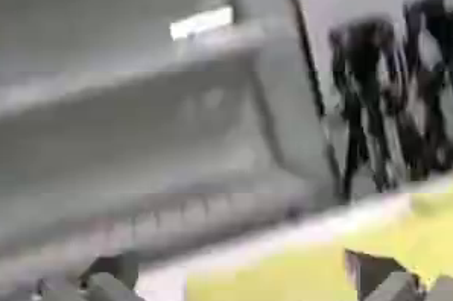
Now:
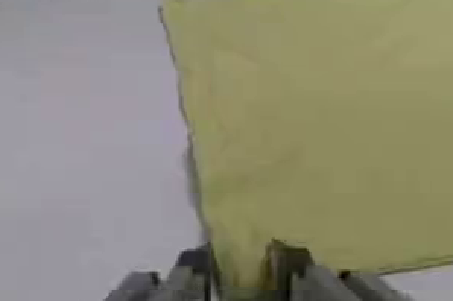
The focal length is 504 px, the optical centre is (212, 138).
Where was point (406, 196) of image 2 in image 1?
out of view
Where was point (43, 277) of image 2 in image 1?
out of view
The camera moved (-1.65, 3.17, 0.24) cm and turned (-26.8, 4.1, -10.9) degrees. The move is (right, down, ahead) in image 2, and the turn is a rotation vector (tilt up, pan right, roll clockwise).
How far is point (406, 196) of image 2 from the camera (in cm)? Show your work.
In image 1: out of view, so can't triangulate
Depth ~ 25.7 cm
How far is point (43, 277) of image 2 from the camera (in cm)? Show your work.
In image 1: out of view, so can't triangulate
Depth ~ 22.4 cm
